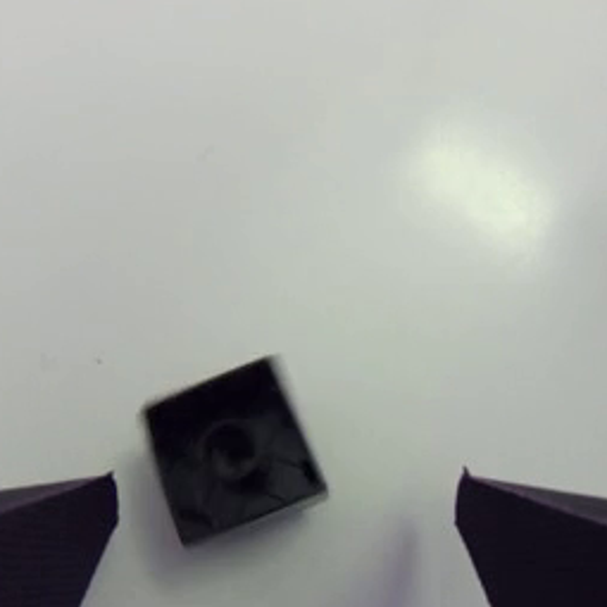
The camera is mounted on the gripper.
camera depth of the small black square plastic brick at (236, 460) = 4.4 inches
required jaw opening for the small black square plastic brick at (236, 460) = 1.2 inches
